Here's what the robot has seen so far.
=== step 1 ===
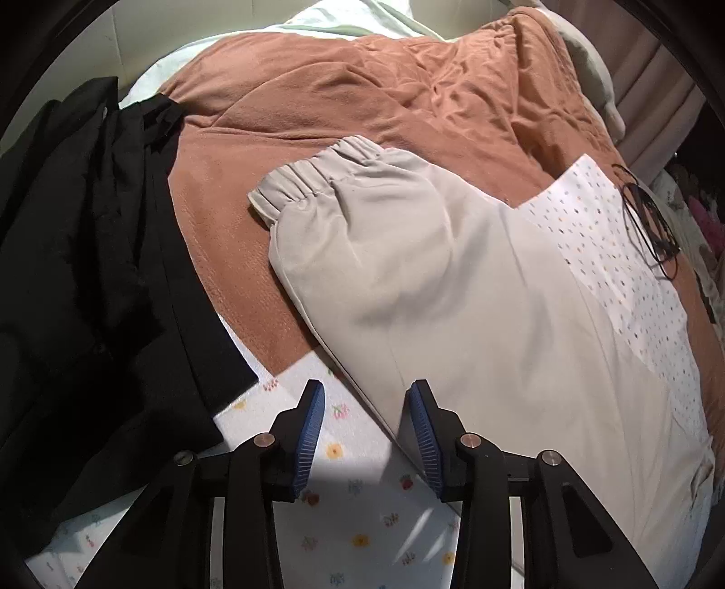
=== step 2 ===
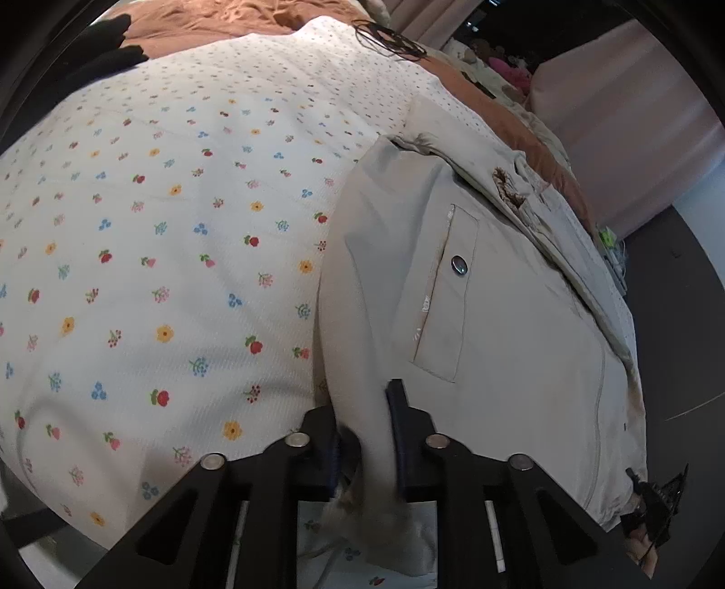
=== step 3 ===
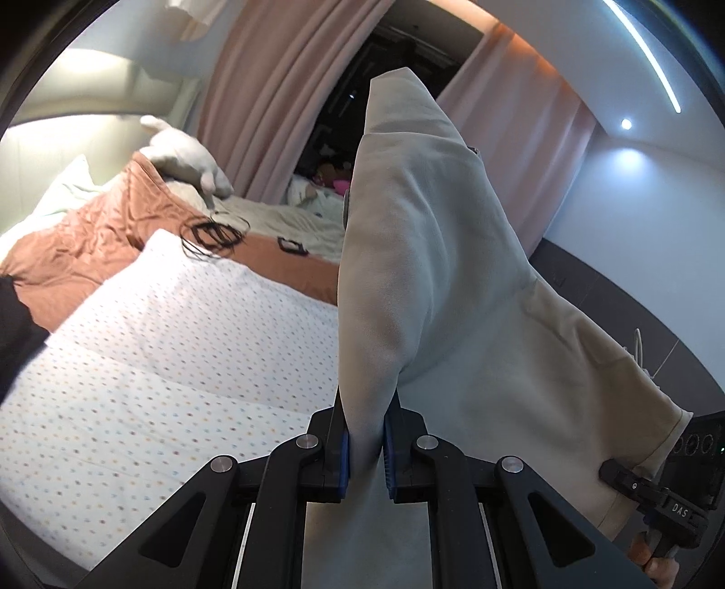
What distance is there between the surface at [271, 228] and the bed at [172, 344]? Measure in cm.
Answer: 87.4 cm.
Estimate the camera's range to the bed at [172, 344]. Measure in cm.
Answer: 51.8 cm.
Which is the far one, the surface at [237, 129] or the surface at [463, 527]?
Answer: The surface at [237, 129].
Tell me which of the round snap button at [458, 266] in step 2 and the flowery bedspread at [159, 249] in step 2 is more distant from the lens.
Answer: The round snap button.
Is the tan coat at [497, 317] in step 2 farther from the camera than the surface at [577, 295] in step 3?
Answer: No.
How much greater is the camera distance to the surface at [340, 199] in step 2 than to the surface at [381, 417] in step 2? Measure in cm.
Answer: 6.4 cm.
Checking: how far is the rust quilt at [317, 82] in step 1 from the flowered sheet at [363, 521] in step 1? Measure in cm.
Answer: 32.4 cm.
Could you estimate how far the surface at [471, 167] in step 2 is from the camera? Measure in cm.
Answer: 30.3 cm.
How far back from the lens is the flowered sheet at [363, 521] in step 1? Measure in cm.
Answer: 9.8 cm.
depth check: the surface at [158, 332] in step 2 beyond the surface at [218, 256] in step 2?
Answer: No.
